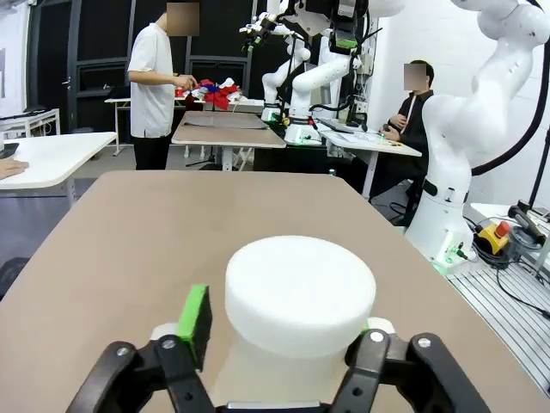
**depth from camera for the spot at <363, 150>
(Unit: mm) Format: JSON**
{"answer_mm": 1866}

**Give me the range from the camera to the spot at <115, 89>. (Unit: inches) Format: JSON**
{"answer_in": 154.7}

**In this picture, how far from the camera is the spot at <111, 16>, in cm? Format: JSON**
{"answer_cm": 362.9}

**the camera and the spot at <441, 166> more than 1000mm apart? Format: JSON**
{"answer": false}

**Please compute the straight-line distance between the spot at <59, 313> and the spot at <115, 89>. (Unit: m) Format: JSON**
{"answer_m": 4.639}

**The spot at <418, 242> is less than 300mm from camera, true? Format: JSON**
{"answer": false}

